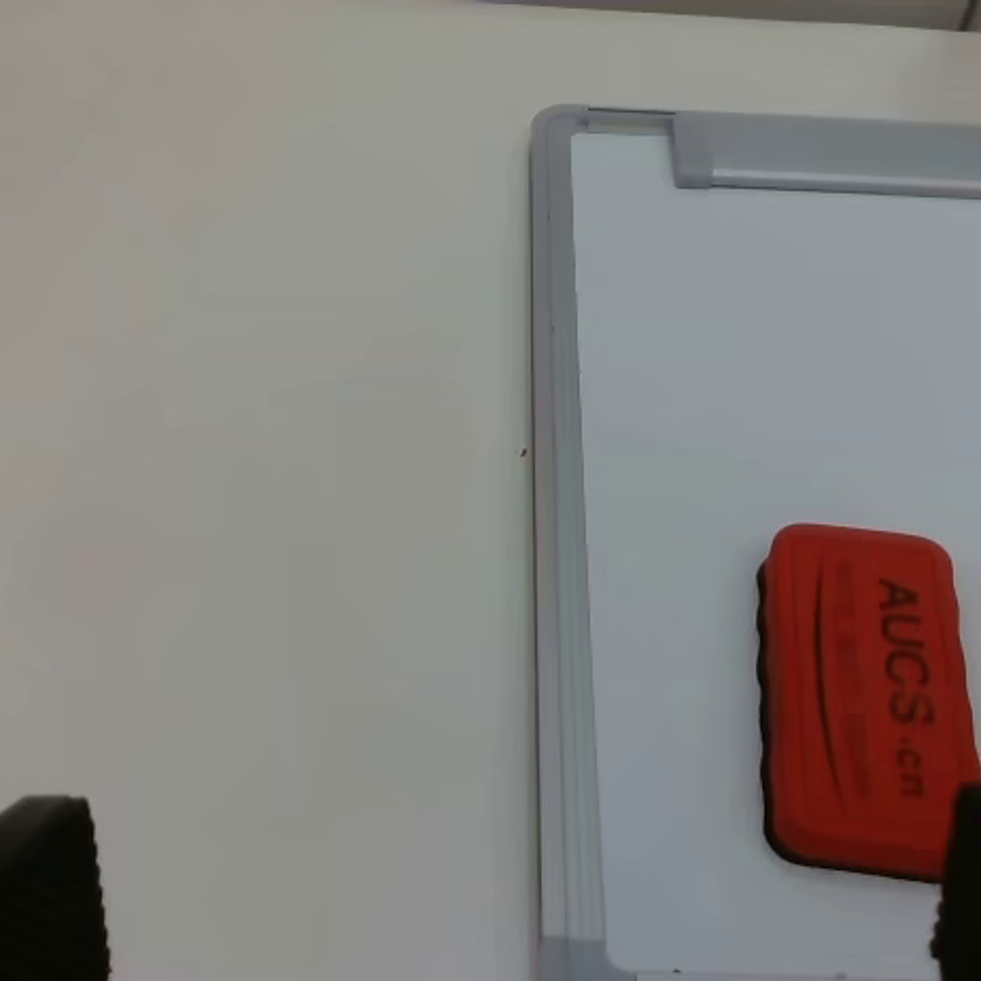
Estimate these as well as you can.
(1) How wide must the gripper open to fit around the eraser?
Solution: It's about 0.061 meters across.
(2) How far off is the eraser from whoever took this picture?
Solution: The depth is 0.385 meters.
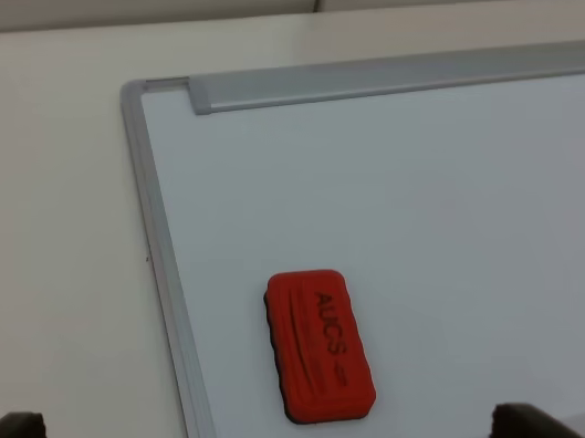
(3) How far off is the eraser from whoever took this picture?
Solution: The depth is 0.443 meters.
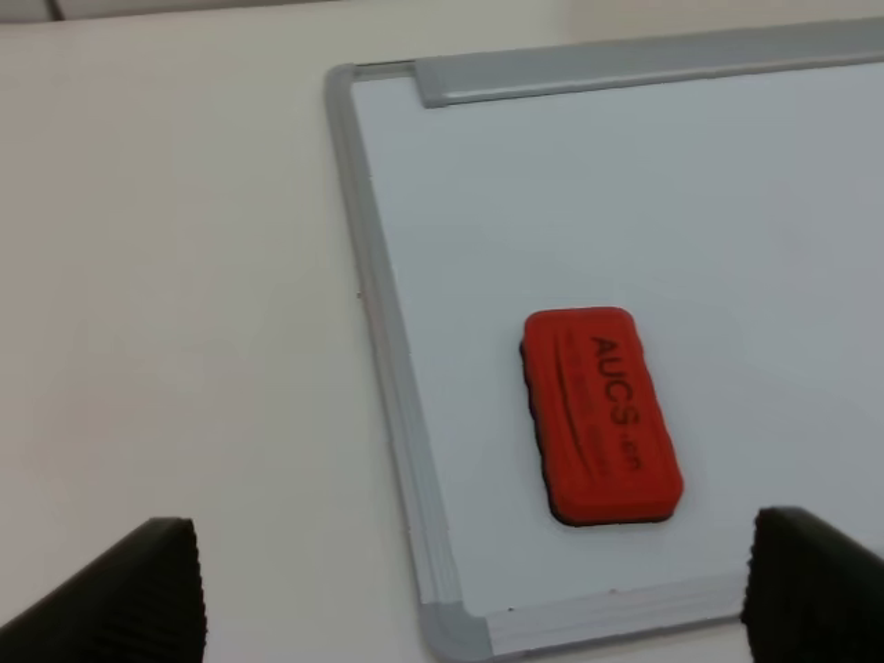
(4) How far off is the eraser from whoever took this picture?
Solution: The depth is 0.393 meters.
